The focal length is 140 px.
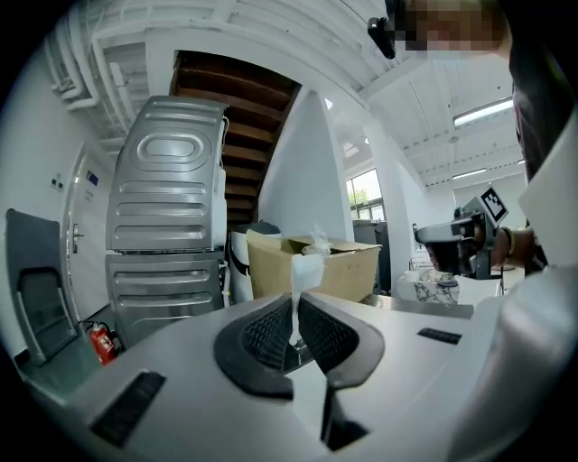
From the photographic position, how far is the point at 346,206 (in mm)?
934

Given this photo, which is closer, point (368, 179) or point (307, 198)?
point (307, 198)

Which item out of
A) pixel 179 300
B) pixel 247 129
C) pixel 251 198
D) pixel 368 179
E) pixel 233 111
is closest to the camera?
pixel 179 300

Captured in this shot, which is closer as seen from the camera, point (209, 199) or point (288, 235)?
point (209, 199)

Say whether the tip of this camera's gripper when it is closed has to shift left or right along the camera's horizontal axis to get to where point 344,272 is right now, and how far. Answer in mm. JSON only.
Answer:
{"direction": "right", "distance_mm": 205}

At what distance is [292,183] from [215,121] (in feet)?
3.326

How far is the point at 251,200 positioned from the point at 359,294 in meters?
2.032

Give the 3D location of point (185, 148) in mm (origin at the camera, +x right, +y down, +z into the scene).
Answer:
(-475, -368, 476)

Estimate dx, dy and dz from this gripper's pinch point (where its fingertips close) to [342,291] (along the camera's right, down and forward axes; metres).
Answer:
(0.206, 0.199, 0.396)

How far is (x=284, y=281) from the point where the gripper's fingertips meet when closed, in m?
0.369

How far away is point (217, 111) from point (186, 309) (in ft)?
3.219

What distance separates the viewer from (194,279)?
0.460m

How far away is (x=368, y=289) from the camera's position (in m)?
0.622

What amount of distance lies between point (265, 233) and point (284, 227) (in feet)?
1.199

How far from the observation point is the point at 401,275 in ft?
3.942

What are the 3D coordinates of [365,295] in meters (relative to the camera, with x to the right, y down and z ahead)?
(0.388, 0.344, 0.611)

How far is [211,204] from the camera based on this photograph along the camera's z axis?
1.770 ft

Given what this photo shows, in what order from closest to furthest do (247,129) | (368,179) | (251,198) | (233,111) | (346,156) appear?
(233,111)
(247,129)
(251,198)
(346,156)
(368,179)

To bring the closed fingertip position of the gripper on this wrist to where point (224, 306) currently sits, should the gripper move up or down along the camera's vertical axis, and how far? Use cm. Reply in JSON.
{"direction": "down", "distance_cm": 27.9}

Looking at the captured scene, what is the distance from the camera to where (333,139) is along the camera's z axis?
0.995 meters

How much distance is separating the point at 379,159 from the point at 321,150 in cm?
89.6

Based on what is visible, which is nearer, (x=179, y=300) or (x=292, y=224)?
(x=179, y=300)

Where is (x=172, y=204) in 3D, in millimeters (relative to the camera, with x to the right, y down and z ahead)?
(-473, -100, 442)

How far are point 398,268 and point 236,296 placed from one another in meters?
1.708

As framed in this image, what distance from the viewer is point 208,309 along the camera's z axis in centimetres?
46.6

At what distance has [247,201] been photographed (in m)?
2.149

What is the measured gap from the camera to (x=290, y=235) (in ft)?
4.956
